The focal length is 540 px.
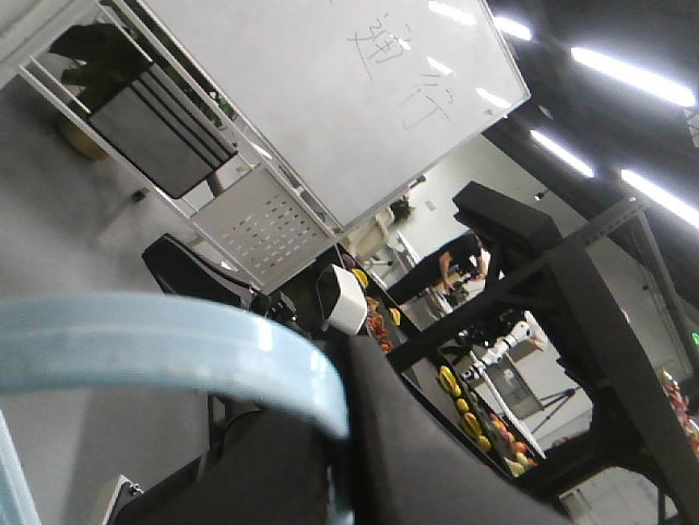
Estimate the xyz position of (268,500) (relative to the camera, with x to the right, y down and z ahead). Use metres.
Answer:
(-0.008, 0.030, 0.062)

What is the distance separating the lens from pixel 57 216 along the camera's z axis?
6.801 ft

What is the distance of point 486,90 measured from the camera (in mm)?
2038

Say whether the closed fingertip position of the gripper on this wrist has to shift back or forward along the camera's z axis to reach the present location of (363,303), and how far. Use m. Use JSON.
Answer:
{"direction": "forward", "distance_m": 0.277}

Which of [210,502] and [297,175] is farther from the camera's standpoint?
[297,175]

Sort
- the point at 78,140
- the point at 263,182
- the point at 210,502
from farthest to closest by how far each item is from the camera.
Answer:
1. the point at 78,140
2. the point at 263,182
3. the point at 210,502

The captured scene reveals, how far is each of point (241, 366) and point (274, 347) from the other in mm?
11

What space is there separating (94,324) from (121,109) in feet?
6.078

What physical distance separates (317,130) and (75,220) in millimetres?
1033

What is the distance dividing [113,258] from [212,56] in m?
0.969

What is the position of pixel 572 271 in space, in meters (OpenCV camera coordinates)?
(0.633, 0.082, 1.436)

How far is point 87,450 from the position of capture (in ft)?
4.792

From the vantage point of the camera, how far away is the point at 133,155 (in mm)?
1837

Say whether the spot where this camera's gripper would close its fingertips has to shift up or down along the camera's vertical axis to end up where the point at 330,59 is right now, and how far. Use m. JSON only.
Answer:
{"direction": "up", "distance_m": 0.644}

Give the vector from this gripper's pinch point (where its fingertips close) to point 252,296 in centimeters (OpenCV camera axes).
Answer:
(-6.1, 1.2, 28.3)

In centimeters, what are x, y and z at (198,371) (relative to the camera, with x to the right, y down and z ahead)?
(-1.7, 1.7, 6.9)

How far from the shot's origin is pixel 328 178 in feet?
6.745

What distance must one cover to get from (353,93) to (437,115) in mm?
350

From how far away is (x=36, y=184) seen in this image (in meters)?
2.084

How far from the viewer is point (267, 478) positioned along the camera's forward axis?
2.67 inches

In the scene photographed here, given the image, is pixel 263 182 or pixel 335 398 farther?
pixel 263 182

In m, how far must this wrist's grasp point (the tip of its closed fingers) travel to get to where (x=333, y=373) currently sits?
0.024

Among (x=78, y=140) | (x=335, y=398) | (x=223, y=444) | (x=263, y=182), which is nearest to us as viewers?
(x=335, y=398)

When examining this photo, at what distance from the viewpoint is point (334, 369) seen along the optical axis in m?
0.109

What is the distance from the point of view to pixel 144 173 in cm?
187.8

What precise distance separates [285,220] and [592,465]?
165.1 centimetres
